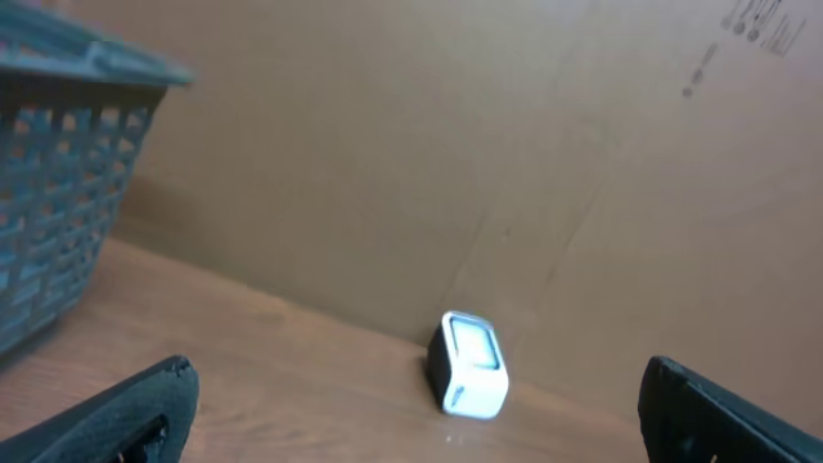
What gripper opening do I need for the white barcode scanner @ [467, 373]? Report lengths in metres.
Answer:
0.113 metres
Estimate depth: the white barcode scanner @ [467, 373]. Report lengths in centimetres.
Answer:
54.5 centimetres
